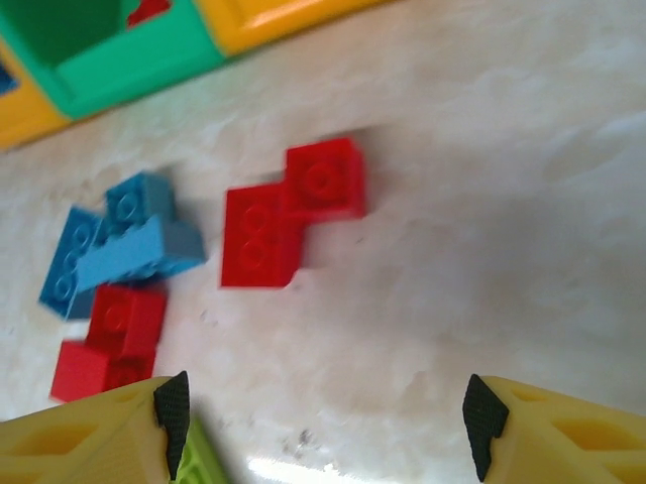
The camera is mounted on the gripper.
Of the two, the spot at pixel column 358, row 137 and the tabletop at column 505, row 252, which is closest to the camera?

I'd say the tabletop at column 505, row 252.

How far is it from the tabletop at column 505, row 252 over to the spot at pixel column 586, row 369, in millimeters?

Close to 50 mm.

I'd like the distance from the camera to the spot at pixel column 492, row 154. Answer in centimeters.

16.4 cm or so.

